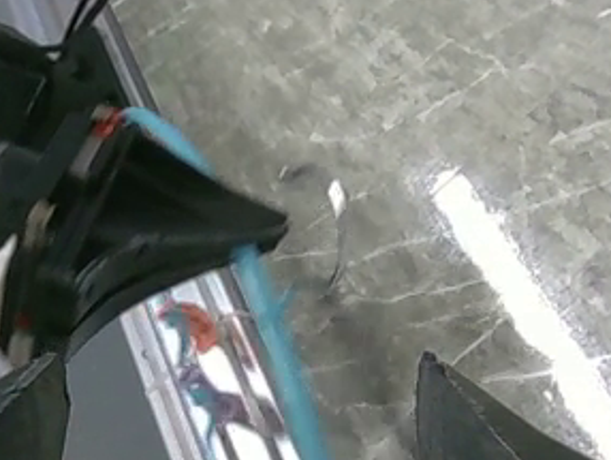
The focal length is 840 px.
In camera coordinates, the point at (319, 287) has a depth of 19 in.
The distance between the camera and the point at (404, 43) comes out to 19 in.
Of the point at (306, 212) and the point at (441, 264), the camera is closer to the point at (441, 264).
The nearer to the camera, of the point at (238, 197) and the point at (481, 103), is the point at (238, 197).
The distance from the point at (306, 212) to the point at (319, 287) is 2 in.
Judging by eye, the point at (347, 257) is 19 in from the camera.
